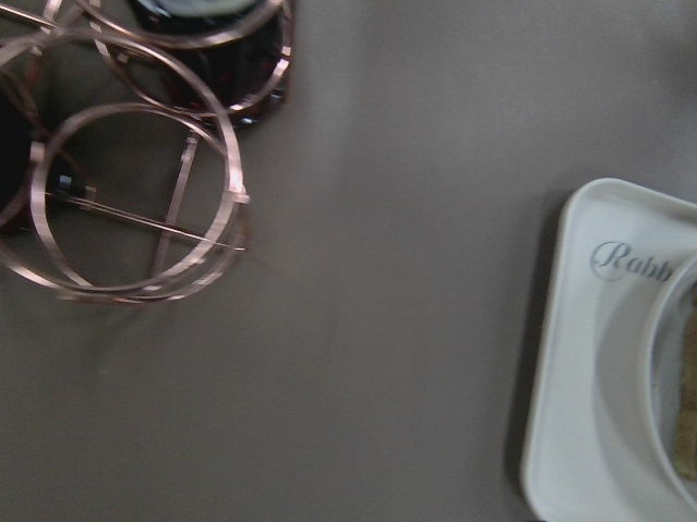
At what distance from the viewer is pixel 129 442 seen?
0.284 m

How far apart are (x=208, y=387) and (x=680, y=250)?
0.326 m

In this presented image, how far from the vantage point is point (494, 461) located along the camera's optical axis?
1.036 ft

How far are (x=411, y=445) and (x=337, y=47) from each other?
0.254 m

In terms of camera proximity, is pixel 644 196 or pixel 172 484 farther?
pixel 644 196

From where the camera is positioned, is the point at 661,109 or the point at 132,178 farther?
the point at 661,109

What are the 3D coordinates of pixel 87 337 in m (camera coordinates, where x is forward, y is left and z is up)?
(0.284, 0.146, -0.043)

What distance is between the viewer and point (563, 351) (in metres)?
0.326

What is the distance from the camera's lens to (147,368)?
28.9 centimetres

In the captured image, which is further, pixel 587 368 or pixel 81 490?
pixel 587 368

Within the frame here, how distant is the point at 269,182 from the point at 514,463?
0.762 feet

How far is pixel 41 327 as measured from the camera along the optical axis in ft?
0.920

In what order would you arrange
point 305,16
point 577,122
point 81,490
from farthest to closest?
point 577,122 > point 305,16 > point 81,490

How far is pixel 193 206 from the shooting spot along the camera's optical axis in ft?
0.991

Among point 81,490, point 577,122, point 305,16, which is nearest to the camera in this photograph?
point 81,490

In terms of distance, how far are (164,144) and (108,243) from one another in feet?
0.219

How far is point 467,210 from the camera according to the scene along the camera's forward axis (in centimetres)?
33.0

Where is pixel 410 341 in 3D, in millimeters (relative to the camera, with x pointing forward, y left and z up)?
(315, -39, -50)

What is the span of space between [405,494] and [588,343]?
0.152 metres

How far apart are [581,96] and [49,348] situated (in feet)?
1.224

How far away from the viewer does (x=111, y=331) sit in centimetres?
28.6

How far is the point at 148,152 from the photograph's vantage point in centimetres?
30.1

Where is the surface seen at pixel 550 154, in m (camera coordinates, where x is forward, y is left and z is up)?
(0.344, -0.137, 0.073)
